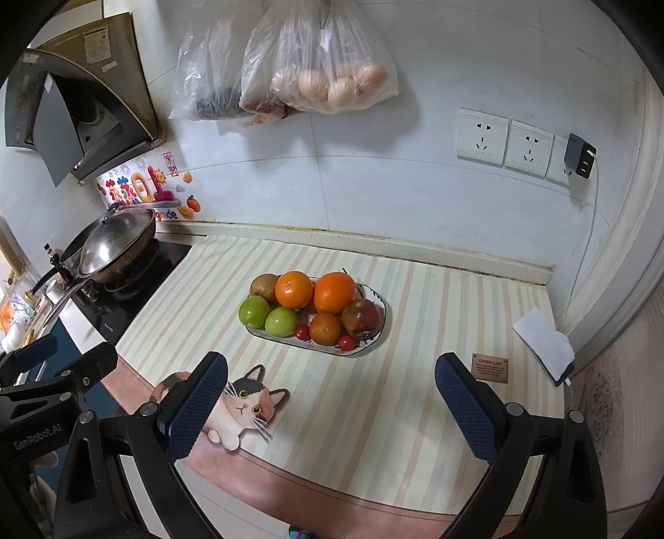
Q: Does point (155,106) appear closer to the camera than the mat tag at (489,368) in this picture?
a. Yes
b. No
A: b.
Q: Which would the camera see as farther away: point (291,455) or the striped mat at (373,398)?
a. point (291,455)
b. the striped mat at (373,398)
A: b.
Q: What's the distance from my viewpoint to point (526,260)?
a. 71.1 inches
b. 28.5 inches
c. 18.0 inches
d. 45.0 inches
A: c.
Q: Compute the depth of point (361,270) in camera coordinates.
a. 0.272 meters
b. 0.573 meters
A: b.
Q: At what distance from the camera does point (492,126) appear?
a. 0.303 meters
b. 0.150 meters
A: a.
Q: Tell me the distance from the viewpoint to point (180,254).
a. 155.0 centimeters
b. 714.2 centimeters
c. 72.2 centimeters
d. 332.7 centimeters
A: c.
